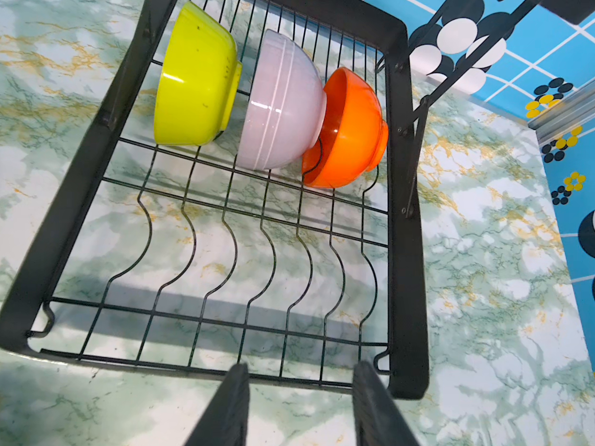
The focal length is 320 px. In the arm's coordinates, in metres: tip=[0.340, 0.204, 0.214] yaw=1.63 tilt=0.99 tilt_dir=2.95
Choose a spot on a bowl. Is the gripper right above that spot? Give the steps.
Bowl: pixel (202, 70)
Where the gripper would land: (206, 377)
Error right in the picture ≈ -0.043 m
Error up in the picture ≈ 0.190 m
Picture right, in the arm's axes = (cos(yaw), sin(yaw)) = (cos(1.63), sin(1.63)) = (-0.059, 0.998)
Picture up, in the arm's axes = (-sin(yaw), cos(yaw)) = (-0.998, -0.059)
Move = error right × picture right + error up × picture up = -0.043 × (-0.059, 0.998) + 0.190 × (-0.998, -0.059) = (-0.187, -0.054) m
New position = tip + move = (0.340, 0.204) + (-0.187, -0.054) = (0.153, 0.150) m
Length of the move = √((-0.187)² + (-0.054)²) = 0.195 m
Lined up (within 0.02 m)? 0.195 ≥ 0.02, so no
